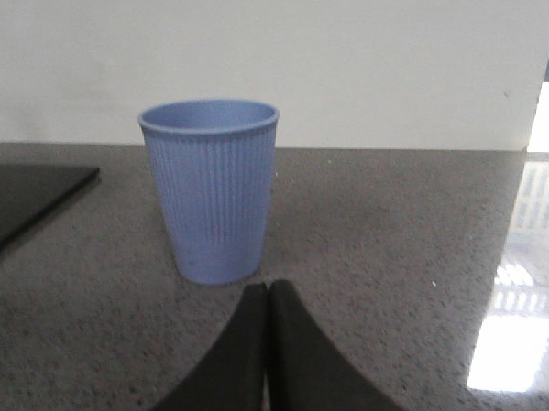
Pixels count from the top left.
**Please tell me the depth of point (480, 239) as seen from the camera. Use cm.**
~34.0 centimeters.

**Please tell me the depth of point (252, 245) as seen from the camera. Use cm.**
~27.7 centimeters.

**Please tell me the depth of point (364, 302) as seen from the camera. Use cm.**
~27.0 centimeters.

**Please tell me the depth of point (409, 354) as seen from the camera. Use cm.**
~23.1 centimeters.

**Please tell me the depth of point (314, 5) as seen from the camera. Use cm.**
~49.1 centimeters.

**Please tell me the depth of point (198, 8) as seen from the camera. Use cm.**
~49.9 centimeters.

